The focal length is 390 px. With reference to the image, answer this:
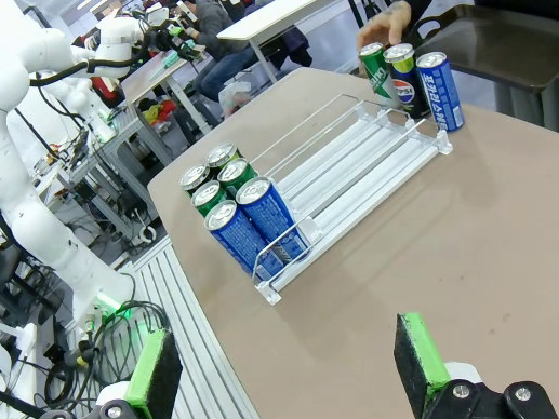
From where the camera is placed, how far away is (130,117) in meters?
2.569

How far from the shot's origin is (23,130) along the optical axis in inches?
90.57

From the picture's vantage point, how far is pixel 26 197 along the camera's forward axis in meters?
0.780

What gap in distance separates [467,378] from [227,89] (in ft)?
8.122

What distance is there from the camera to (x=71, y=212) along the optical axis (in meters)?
3.094

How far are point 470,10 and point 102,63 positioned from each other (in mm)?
964

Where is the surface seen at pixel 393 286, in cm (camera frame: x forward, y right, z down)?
(47.4, 14.2, 9.7)

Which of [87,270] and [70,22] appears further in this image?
[70,22]

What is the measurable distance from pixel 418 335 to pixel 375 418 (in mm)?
312

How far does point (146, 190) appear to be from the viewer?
2.803 meters

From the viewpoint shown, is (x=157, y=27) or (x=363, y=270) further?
(x=157, y=27)

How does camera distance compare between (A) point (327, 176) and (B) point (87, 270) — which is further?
(B) point (87, 270)

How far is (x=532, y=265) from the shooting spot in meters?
0.389

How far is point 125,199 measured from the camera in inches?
114.44

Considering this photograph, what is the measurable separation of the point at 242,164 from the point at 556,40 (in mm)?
645

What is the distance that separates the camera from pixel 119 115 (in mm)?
2788

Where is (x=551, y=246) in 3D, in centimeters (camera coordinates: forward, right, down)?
(38.9, 32.4, 4.1)
